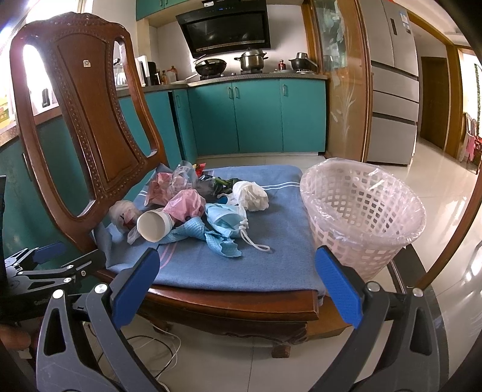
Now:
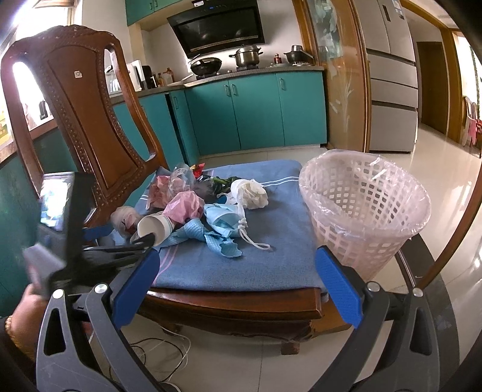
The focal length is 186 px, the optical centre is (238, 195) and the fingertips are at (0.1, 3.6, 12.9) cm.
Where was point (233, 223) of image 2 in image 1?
[234, 224]
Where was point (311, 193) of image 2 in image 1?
[312, 199]
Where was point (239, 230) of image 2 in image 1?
[240, 231]
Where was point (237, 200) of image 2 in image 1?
[239, 201]
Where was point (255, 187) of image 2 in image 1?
[257, 190]
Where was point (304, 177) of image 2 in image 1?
[305, 183]
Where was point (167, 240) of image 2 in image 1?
[167, 237]
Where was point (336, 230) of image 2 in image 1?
[334, 235]
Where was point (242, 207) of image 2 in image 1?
[243, 209]
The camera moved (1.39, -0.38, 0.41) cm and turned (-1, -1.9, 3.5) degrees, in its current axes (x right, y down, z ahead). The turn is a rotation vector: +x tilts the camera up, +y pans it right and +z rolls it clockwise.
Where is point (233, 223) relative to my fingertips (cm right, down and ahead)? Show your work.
Match in image 1: (234, 224)
Lens distortion: small
Corrected for the turn = (234, 224) rotated by (1, 1.9, -3.5) degrees = (242, 221)
Shift in x = 242 - 233 = 9 px, too small to triangulate
Depth by eye ~ 29.1 cm
Right of the camera = (x - centre x) * depth / focal length = (233 - 238) * 29.1 / 186 = -0.8 cm
Down from the camera = (y - centre y) * depth / focal length = (223 - 195) * 29.1 / 186 = 4.4 cm
From the fingertips = (right, down, depth) - fingertips = (-0.8, 4.4, 29.1) - (0.1, 3.6, 12.9) = (-0.9, 0.8, 16.2) cm
Is that point where the fingertips would close? no
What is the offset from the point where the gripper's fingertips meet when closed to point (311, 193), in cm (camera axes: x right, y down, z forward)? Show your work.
Match in image 1: (312, 199)
Lens distortion: small
Corrected for the turn = (312, 199) rotated by (1, 1.9, -3.5) degrees = (319, 191)
Shift in x = 319 - 311 = 8 px, too small to triangulate
Depth by eye ~ 27.3 cm
Right of the camera ~ 11.3 cm
Down from the camera ~ -0.3 cm
From the fingertips = (right, down, depth) - fingertips = (11.3, -0.3, 27.3) - (0.1, 3.6, 12.9) = (11.2, -3.9, 14.4) cm
Is that point where the fingertips would close? no
